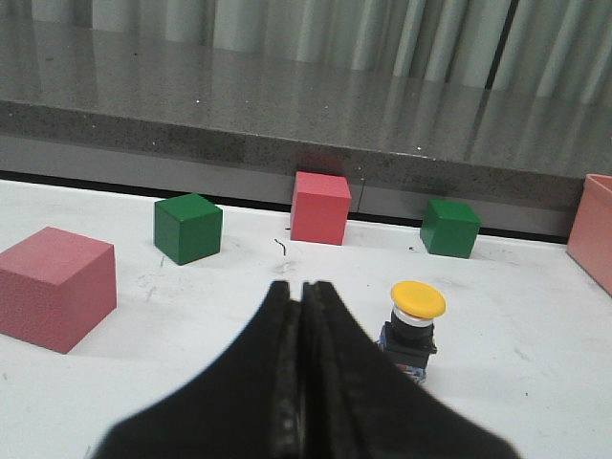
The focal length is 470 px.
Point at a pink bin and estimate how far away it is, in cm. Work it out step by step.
Pixel: (589, 244)
Edges: (590, 174), (590, 273)
Size in the image = 273 - 174 = 99 px
Real size ≈ 11.5 cm
Depth = focal length · real size / size in the image = 470 · 11.5 / 99 = 54.6 cm
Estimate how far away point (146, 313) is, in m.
0.38
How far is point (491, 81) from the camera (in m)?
1.18
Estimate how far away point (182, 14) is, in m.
1.09
